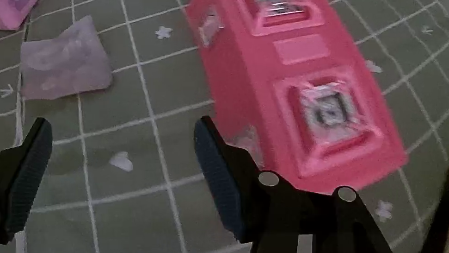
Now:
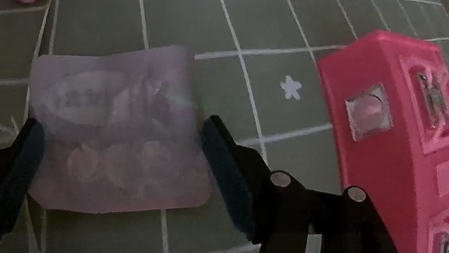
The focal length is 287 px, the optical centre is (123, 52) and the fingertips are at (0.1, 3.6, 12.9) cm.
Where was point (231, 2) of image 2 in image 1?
out of view
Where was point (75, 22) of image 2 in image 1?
[39, 31]
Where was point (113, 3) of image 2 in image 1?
[58, 17]
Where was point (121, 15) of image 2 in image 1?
[62, 22]
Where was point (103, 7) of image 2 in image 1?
[53, 21]
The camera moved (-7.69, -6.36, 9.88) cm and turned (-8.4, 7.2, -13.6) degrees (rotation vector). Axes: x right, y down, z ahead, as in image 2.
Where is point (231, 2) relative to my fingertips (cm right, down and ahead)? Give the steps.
Match in image 1: out of view, so can't triangulate
Depth by eye ≈ 16.1 cm
Right of the camera ≈ 6.5 cm
Down from the camera ≈ -3.0 cm
Offset = (right, down, depth) - fingertips = (6.5, -3.0, 16.1) - (0.1, 3.6, 12.9) = (6.4, -6.6, 3.2) cm
If I closed now, would that point be between the fingertips? no
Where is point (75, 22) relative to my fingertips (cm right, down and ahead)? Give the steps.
Match in image 1: (39, 31)
Lens distortion: small
Without the rotation = (39, 31) rotated by (8.4, -7.2, 13.6) degrees = (9, -39)
Shift in x = 9 - 75 = -66 px
Pixels from centre = 9 - 123 = -114 px
Depth = (focal length × move right - pixels from centre × move ahead) / shift = (287 × (-7.69) - (-114) × 9.88) / (-66) = (-2207.03 - (-1126.32)) / (-66) = -1080.71 / (-66) = 16.4 cm
Right of the camera = (x - centre x) × depth / focal length = (75 - 123) × 16.4 / 287 = -2.7 cm
Down from the camera = (y - centre y) × depth / focal length = (22 - 52) × 16.4 / 287 = -1.7 cm
Offset = (right, down, depth) - fingertips = (-2.7, -1.7, 16.4) - (0.1, 3.6, 12.9) = (-2.8, -5.3, 3.5) cm
If I closed now, would that point be between the fingertips? no
